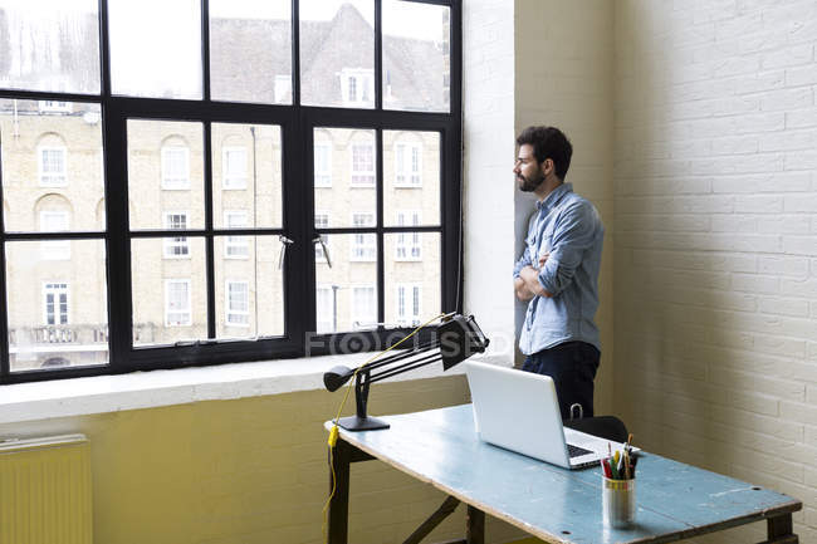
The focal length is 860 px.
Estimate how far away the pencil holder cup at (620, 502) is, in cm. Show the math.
Edge pixels: (618, 479), (618, 528)
Actual size ~ 12.0 cm
Size in the image = 528 - 479 = 49 px
Depth = focal length * actual size / size in the image = 860 * 12.0 / 49 = 210.6 cm
